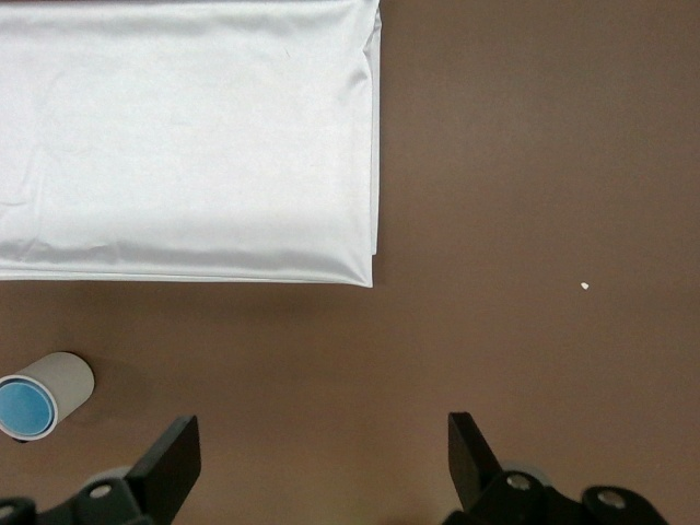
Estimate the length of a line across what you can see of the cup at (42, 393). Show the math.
Real size ~ 8.7 cm
Edges: (29, 365), (57, 423)
Size in pixels = sqrt((57 - 29)**2 + (423 - 365)**2) = 64 px
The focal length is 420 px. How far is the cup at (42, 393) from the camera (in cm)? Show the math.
Distance = focal length * real size / size in pixels = 420 * 8.7 / 64 = 57.1 cm
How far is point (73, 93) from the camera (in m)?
0.538
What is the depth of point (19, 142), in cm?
55.5
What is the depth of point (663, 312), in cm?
55.7
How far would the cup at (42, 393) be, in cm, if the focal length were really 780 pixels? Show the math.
Distance = focal length * real size / size in pixels = 780 * 8.7 / 64 = 106.0 cm
